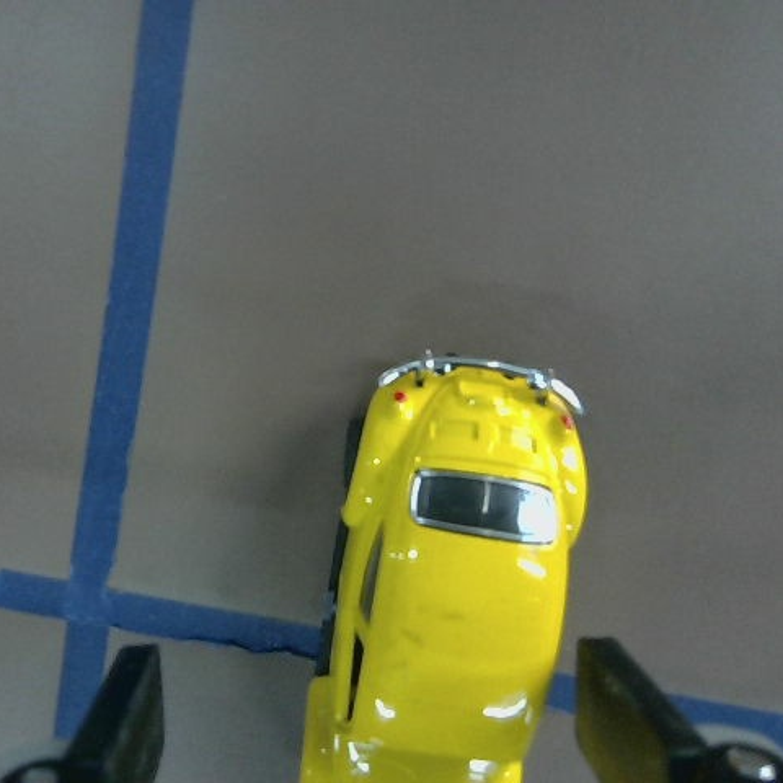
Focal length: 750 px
lateral correction for the yellow beetle car = Right.
Camera frame vertical offset sign from the tool axis for the yellow beetle car = Up.
